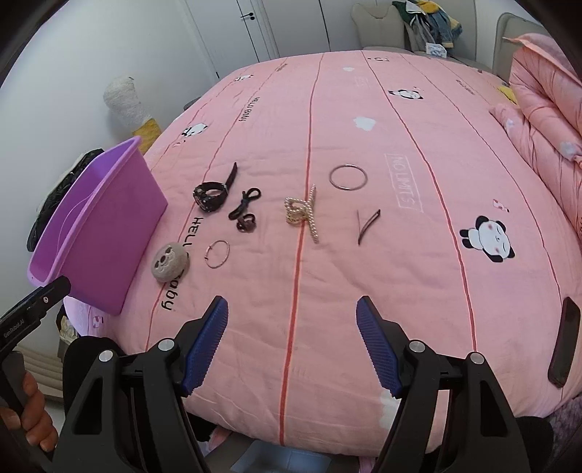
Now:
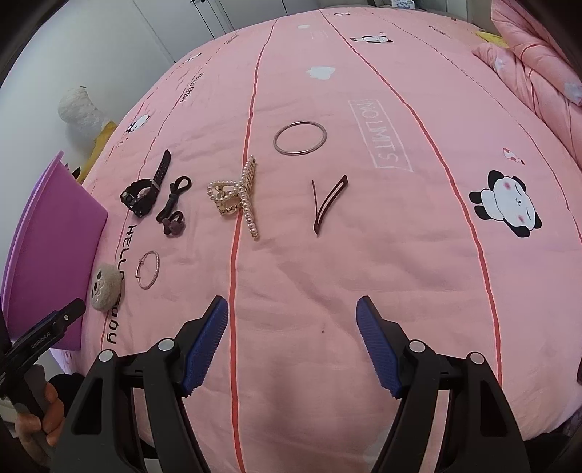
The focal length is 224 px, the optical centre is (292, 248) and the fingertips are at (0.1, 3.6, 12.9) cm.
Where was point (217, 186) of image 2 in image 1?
[289, 201]
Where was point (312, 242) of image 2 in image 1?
[355, 248]
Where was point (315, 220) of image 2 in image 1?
[358, 236]
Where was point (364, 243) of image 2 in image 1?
[388, 254]
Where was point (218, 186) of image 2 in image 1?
[289, 201]
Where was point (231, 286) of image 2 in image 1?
[296, 271]
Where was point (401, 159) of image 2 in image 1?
[416, 203]
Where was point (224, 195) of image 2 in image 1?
[293, 209]
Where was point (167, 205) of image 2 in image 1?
[240, 207]
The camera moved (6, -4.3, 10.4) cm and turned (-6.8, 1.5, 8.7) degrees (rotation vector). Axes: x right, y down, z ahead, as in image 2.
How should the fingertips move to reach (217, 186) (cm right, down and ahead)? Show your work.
Match in image 1: (289, 201)
Lens distortion: too large to triangulate
Estimated depth ≈ 24.7 cm
Right of the camera ≈ -8.9 cm
Down from the camera ≈ -7.3 cm
From the fingertips = (right, down, depth) − fingertips = (-8.9, -7.3, 24.7) − (0.1, 3.6, 12.9) = (-9.0, -10.9, 11.8) cm
Between the fingers? no
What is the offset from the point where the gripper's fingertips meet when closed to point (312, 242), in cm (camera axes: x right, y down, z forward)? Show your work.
Match in image 1: (355, 248)
Lens distortion: small
Without the rotation = (355, 248) rotated by (6.8, -1.5, -8.7) degrees = (347, 212)
Shift in x = 347 − 312 = 35 px
Pixels from centre = 347 − 292 = 55 px
Depth = (focal length × move right − pixels from centre × move ahead) / shift = (224 × 6 − 55 × 10.4) / 35 = (1344 − 572) / 35 = 772 / 35 = 22.1 cm
Right of the camera = (x − centre x) × depth / focal length = (312 − 292) × 22.1 / 224 = 2.0 cm
Down from the camera = (y − centre y) × depth / focal length = (242 − 248) × 22.1 / 224 = -0.6 cm
From the fingertips = (right, down, depth) − fingertips = (2.0, -0.6, 22.1) − (0.1, 3.6, 12.9) = (1.9, -4.2, 9.2) cm
Between the fingers? no
